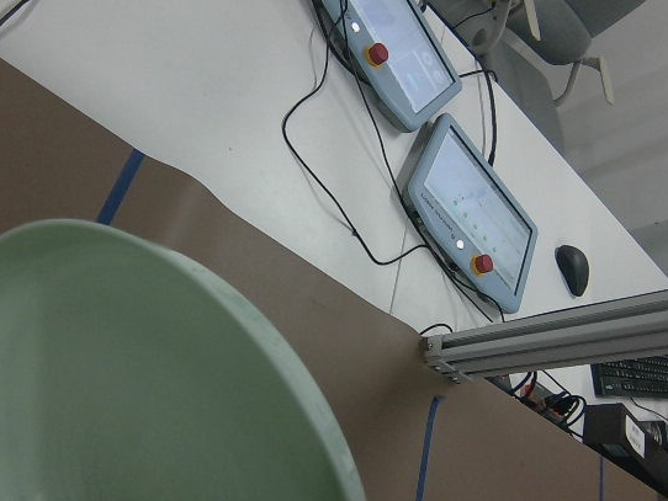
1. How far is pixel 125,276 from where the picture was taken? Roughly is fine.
21 cm.
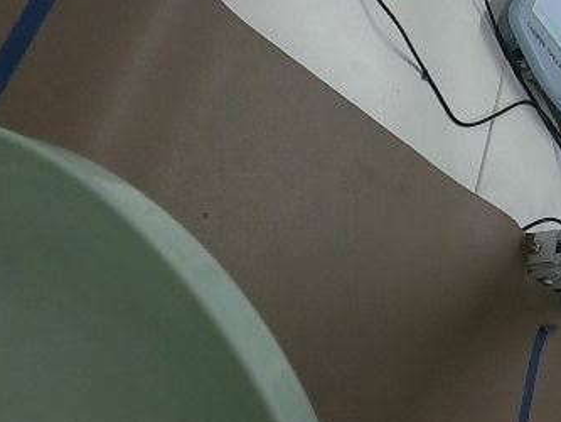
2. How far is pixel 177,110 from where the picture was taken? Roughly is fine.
42 cm.
